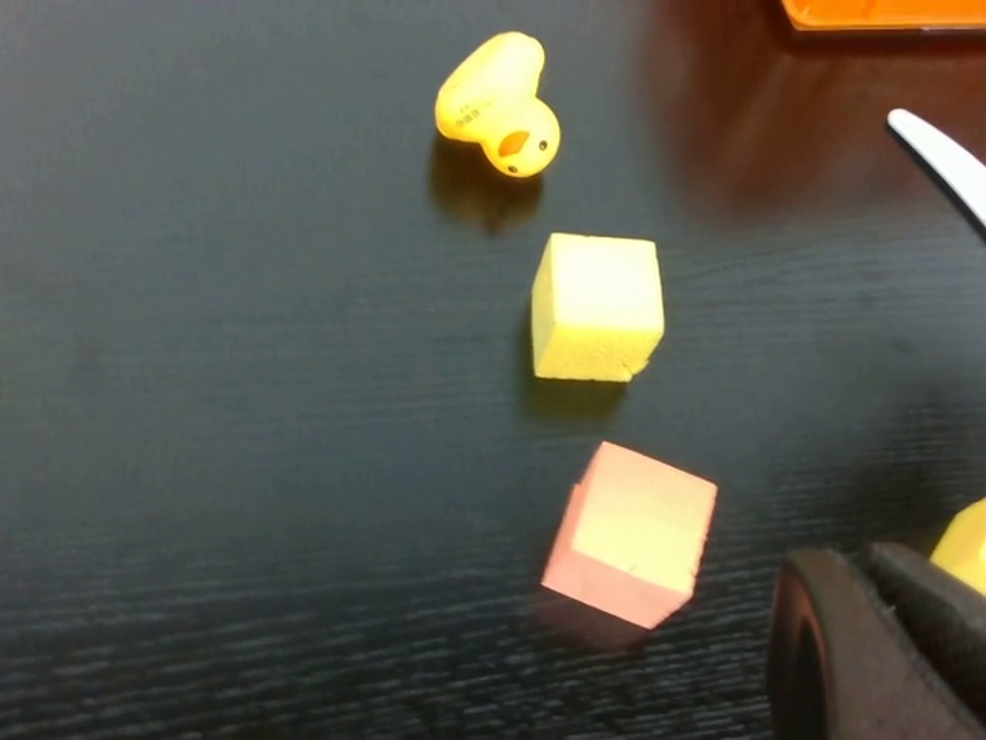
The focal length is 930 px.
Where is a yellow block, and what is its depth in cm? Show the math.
Location: (596, 304)
Opposite edges: (594, 380), (601, 238)
Apparent span = sqrt((601 - 594)**2 + (380 - 238)**2) = 142 px
True span ~ 4.9 cm
Depth = focal length * true span / apparent span = 930 * 4.9 / 142 = 32.1 cm
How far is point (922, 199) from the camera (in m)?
0.400
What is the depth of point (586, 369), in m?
0.321
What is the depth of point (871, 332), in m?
0.360
